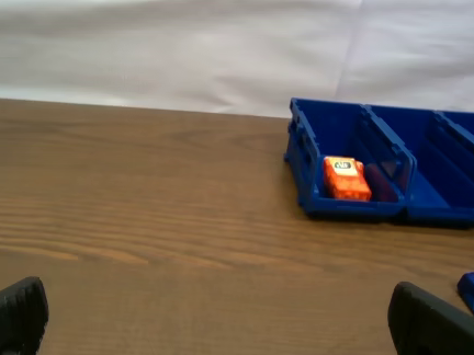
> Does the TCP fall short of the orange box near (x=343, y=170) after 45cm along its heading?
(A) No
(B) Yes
A
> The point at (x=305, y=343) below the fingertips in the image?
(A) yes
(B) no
A
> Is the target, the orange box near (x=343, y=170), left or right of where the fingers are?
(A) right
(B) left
A
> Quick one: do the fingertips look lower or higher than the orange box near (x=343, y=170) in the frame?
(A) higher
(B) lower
B
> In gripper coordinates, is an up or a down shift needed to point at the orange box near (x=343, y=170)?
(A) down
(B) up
A
